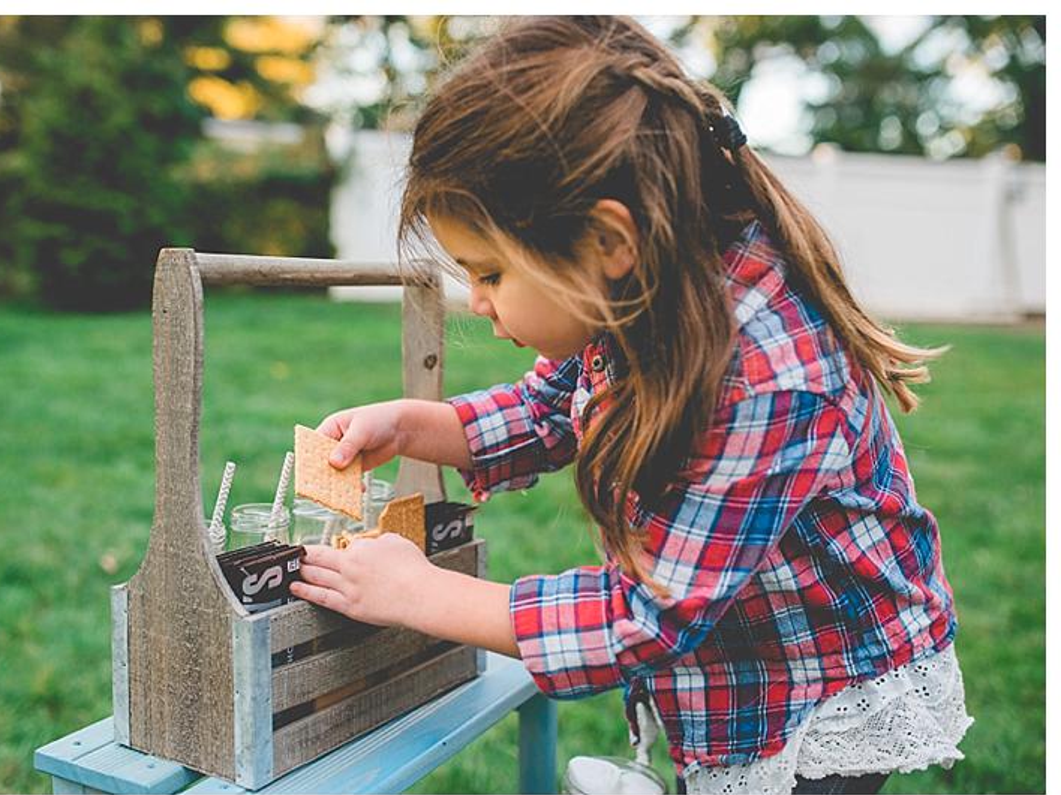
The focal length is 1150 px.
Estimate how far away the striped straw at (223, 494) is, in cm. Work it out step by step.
Endpoints: (229, 460), (216, 529)
True span ≈ 7.9 cm
Span in pixels = √((229 - 216)² + (529 - 460)²) = 70 px
Depth = focal length × true span / span in pixels = 1150 × 7.9 / 70 = 129.8 cm
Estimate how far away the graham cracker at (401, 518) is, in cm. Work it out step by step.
Endpoints: (421, 494), (421, 550)
True span ≈ 6.7 cm
Span in pixels = 550 - 494 = 56 px
Depth = focal length × true span / span in pixels = 1150 × 6.7 / 56 = 137.6 cm
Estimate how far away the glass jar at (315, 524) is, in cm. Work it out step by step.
Endpoints: (292, 521), (345, 521)
True span ≈ 6.7 cm
Span in pixels = 345 - 292 = 53 px
Depth = focal length × true span / span in pixels = 1150 × 6.7 / 53 = 145.4 cm
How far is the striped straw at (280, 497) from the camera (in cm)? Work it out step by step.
Endpoints: (286, 452), (277, 541)
True span ≈ 10.4 cm
Span in pixels = √((286 - 277)² + (541 - 452)²) = 89 px
Depth = focal length × true span / span in pixels = 1150 × 10.4 / 89 = 134.4 cm
